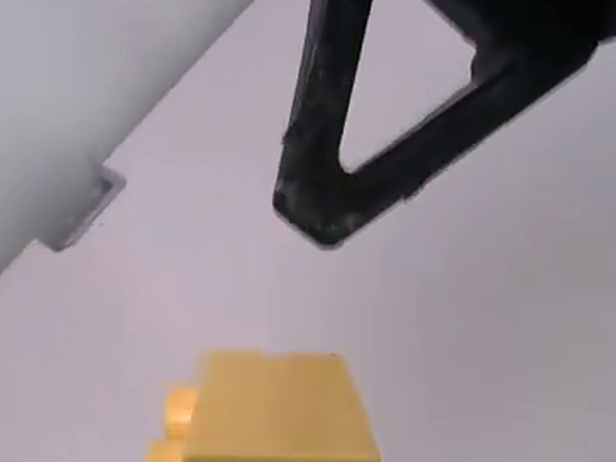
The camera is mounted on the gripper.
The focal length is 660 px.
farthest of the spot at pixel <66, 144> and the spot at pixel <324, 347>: spot at pixel <66, 144>
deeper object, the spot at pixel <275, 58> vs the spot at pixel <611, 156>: spot at pixel <275, 58>
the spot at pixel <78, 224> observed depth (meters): 0.42
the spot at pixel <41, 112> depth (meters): 0.42
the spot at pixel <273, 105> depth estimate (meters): 0.43
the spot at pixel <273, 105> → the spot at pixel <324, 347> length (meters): 0.18
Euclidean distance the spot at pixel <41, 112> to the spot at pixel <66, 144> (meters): 0.03
